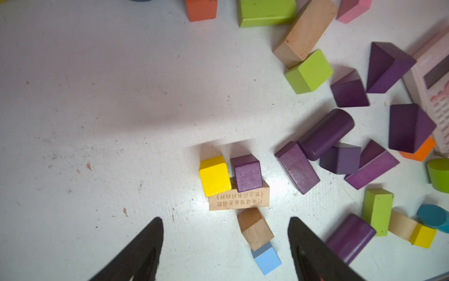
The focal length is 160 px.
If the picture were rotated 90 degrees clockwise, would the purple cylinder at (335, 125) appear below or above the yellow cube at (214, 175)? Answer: Below.
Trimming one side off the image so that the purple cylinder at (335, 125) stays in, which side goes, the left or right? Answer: Left.
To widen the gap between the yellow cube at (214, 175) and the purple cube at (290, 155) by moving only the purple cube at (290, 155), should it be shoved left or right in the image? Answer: Right.
